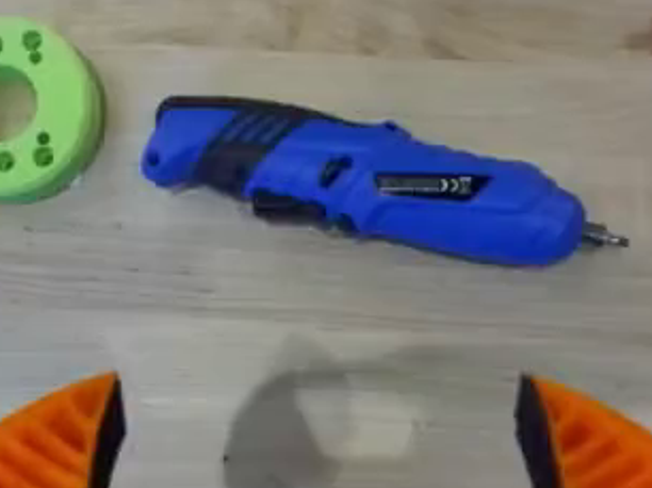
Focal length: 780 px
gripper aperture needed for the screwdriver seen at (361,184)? 2.1 in.
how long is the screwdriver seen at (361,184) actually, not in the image 8.6 in.
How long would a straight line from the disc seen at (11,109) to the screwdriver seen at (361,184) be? 7.3 in.
